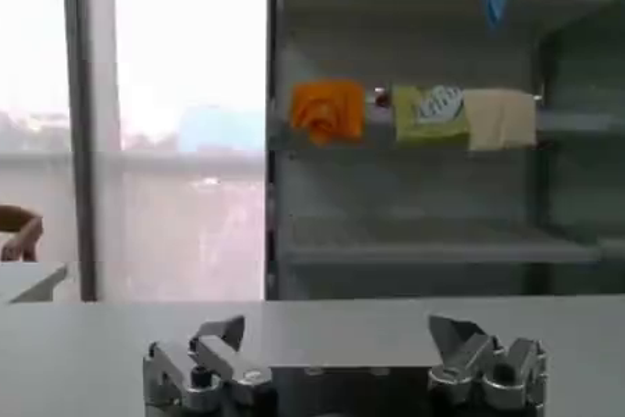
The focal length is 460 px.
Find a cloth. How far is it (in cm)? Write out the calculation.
Pixel: (327, 100)
Edges: (290, 112), (363, 112)
Size in pixels = 363 − 290 = 73 px
Physical size ≈ 18.0 cm
Distance = focal length × physical size ÷ size in pixels = 460 × 18.0 ÷ 73 = 113.4 cm
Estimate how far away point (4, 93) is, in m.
1.667
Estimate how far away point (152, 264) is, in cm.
178.1
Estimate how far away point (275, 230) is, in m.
1.077
